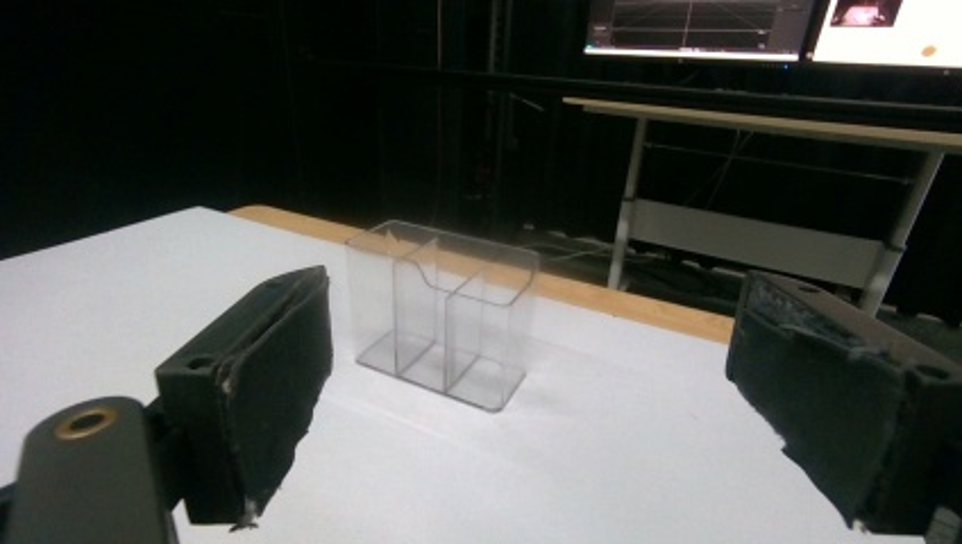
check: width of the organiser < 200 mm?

yes

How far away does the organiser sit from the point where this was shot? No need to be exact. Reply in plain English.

The range from the camera to the organiser is 342 mm.

